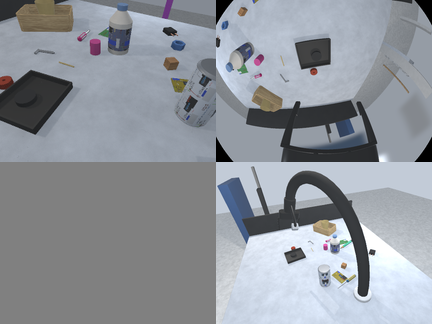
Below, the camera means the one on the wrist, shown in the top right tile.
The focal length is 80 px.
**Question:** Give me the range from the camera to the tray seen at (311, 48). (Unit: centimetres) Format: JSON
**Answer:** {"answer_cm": 27.6}

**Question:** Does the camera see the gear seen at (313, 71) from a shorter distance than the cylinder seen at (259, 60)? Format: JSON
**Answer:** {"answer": false}

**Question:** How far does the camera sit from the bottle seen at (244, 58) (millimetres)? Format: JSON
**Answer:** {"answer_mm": 148}

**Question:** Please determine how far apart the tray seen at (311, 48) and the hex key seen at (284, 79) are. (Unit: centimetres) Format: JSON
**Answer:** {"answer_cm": 20.4}

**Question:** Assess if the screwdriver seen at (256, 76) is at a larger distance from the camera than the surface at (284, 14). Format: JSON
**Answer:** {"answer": true}

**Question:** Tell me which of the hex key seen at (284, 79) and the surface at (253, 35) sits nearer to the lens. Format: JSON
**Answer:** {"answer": "surface at (253, 35)"}

